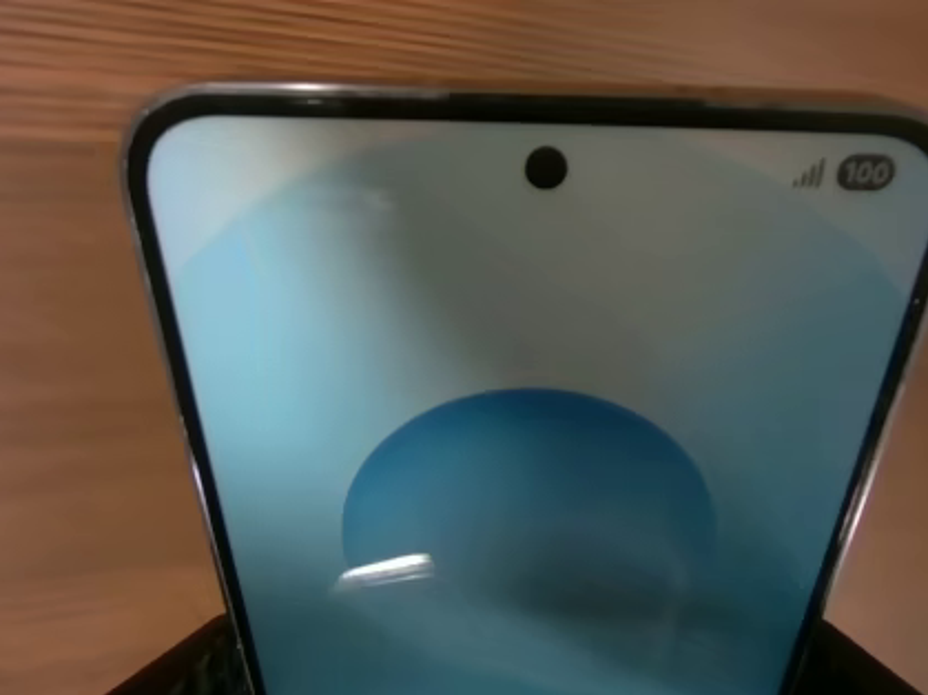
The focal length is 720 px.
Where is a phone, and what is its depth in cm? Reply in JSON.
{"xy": [543, 310], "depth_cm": 6.4}
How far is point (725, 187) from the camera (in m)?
0.06
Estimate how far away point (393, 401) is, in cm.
6.8
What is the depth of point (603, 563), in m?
0.08
